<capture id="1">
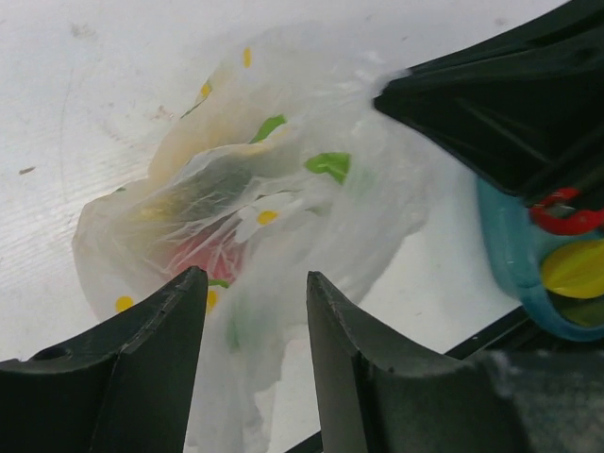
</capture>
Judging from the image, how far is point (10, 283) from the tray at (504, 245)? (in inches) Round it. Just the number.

18

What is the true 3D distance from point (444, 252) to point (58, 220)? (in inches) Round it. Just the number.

16

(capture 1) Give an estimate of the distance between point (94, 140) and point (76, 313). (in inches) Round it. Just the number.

6

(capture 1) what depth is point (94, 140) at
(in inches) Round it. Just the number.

14

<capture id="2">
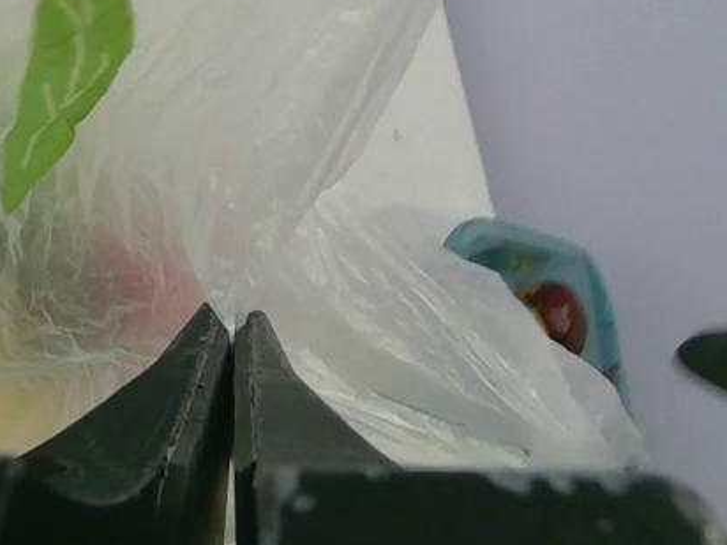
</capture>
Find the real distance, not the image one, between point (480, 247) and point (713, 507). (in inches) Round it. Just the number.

16

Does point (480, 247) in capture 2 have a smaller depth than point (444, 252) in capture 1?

No

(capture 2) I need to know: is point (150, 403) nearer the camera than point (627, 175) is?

Yes

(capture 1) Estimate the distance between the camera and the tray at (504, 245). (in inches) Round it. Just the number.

17

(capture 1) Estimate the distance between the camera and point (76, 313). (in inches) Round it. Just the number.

13

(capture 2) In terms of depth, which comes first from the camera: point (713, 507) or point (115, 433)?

point (115, 433)

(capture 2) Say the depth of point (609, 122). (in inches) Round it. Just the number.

32

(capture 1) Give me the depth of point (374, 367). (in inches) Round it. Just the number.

3

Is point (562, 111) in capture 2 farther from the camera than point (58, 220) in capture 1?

Yes

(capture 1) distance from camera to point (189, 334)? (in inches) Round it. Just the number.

5

